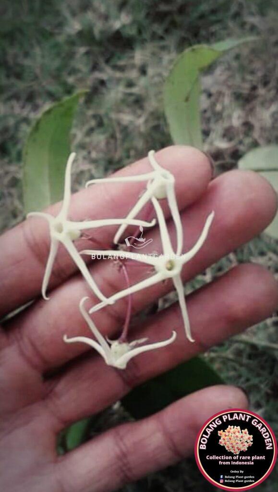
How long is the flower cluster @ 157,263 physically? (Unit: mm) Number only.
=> 60
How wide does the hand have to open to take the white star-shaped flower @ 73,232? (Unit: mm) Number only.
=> 41
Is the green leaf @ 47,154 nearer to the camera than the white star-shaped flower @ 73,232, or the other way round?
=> white star-shaped flower
